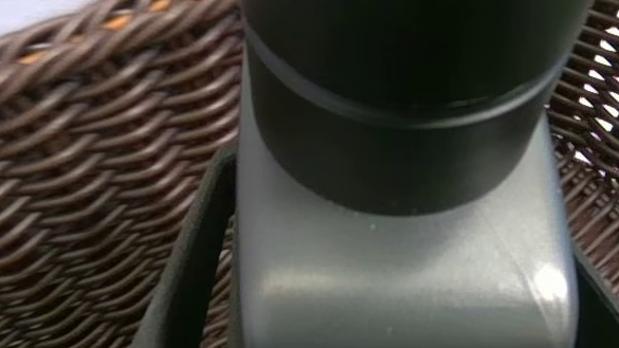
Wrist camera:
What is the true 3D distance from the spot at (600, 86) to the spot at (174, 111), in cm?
They're about 14.4 cm apart.
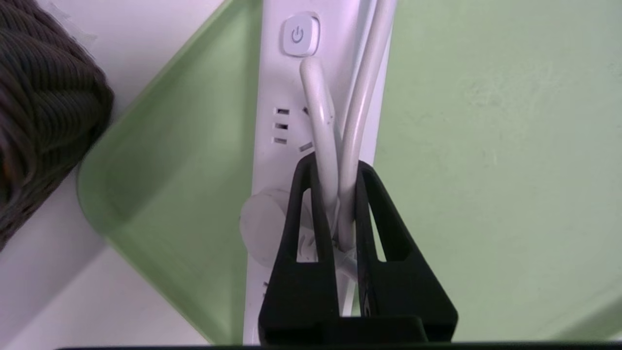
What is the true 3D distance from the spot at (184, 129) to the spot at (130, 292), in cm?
They're about 11.9 cm apart.
